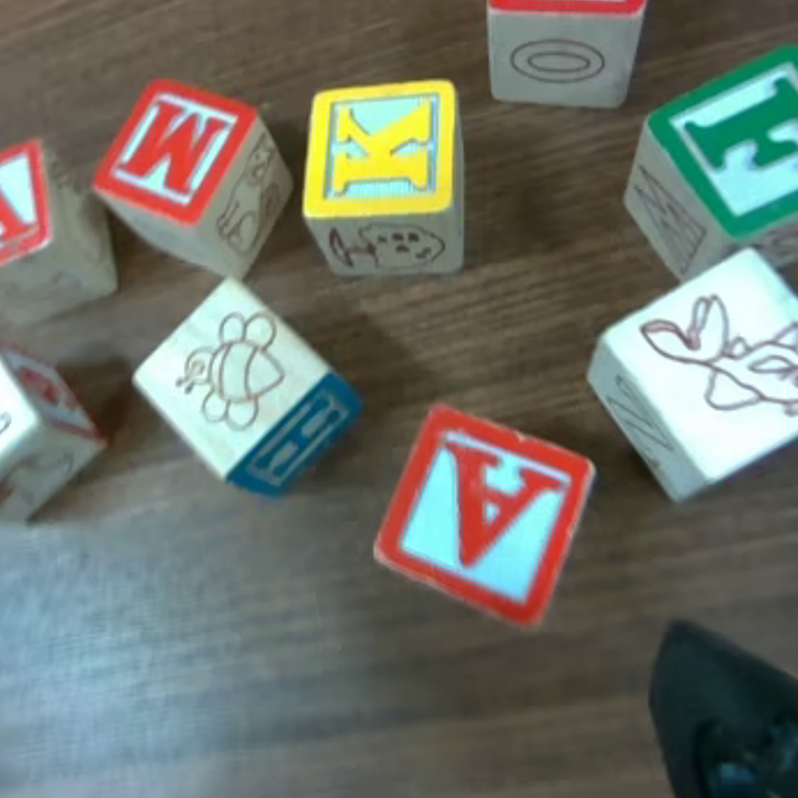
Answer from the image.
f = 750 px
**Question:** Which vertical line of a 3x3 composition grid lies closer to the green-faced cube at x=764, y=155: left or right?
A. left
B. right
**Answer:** B.

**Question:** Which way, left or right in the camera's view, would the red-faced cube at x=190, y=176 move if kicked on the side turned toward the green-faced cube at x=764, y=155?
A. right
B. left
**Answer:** B.

